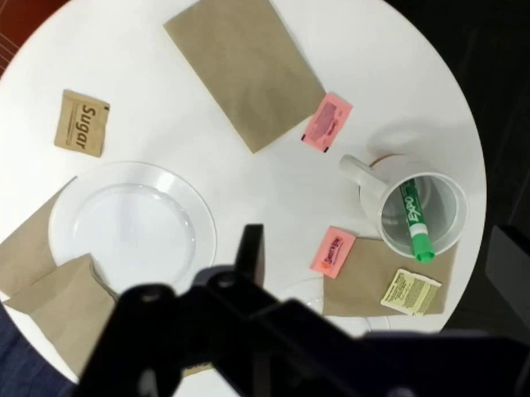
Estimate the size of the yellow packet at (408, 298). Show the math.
Actual size: about 5.7 cm
Edge pixels: (403, 313), (418, 274)
Apparent size = sqrt((418 - 403)^2 + (313 - 274)^2) = 42 px
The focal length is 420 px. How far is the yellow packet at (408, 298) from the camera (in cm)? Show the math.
Depth = focal length * actual size / apparent size = 420 * 5.7 / 42 = 57.0 cm
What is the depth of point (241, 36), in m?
0.442
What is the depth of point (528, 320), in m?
0.136
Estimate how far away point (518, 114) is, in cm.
126.3
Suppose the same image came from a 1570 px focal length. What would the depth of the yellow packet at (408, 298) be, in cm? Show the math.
Depth = focal length * actual size / apparent size = 1570 * 5.7 / 42 = 213.1 cm
